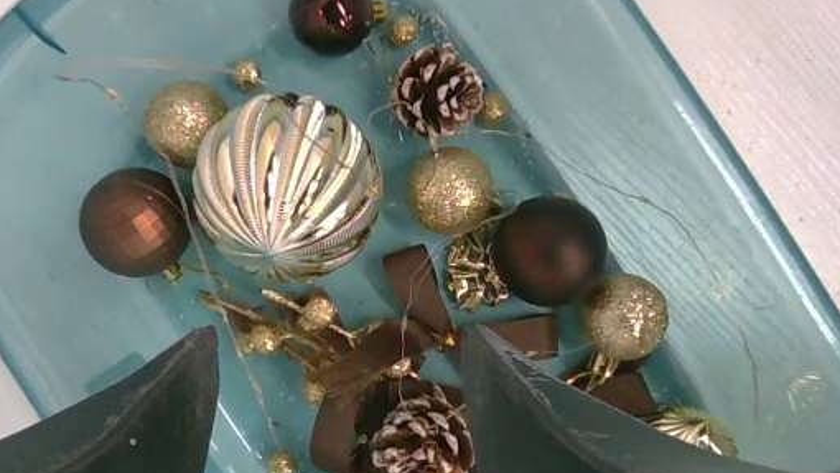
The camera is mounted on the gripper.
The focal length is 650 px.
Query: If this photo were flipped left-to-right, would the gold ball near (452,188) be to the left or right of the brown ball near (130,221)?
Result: left
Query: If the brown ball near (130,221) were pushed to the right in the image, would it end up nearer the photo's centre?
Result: yes
